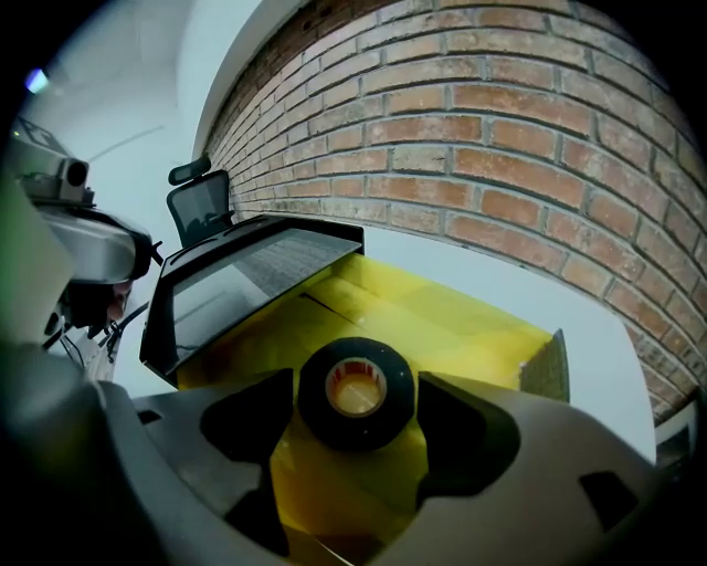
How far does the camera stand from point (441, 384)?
0.244 feet

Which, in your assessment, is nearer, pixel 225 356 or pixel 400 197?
pixel 225 356

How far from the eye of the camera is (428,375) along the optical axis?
0.291 feet

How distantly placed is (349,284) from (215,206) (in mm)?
1243

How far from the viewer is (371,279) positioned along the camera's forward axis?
0.179 m

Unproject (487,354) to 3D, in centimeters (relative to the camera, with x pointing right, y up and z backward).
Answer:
(11.4, -5.7, -11.7)

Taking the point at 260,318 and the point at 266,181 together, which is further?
the point at 266,181

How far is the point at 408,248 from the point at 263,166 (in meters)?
0.703

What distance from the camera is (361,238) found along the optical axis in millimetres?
164

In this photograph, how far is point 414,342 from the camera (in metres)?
0.138

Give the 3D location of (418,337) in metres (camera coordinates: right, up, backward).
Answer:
(0.055, -0.044, -0.141)

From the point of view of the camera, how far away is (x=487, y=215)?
0.764 ft

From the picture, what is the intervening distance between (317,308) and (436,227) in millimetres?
283

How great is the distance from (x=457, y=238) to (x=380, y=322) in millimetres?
255

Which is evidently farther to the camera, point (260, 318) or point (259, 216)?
point (259, 216)

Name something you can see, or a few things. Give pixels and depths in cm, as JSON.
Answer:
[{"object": "black tape roll", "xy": [356, 392], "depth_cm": 10.0}, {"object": "yellow floor", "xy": [442, 315], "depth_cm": 13.9}]

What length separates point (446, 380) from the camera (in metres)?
0.077

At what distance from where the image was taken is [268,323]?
16.2 centimetres
